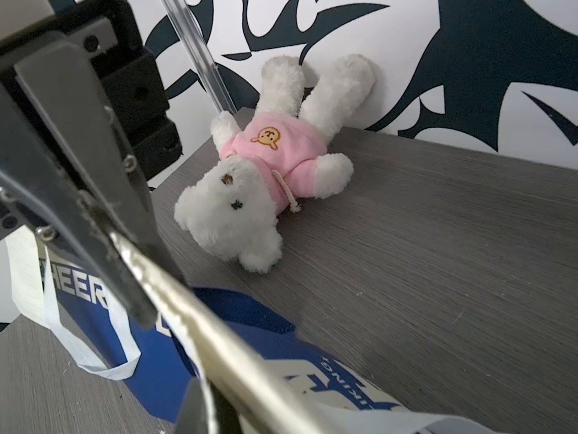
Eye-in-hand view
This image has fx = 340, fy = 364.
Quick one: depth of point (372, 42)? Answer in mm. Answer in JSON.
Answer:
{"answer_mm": 449}
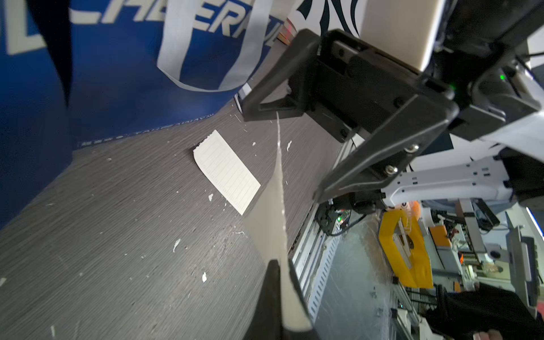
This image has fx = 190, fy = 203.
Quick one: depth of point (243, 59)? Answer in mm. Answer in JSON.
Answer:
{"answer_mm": 213}
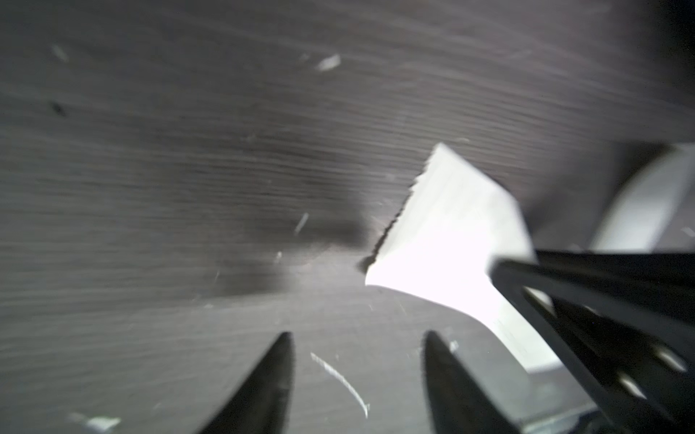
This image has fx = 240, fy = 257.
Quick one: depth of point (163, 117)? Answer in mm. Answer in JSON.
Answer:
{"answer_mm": 76}
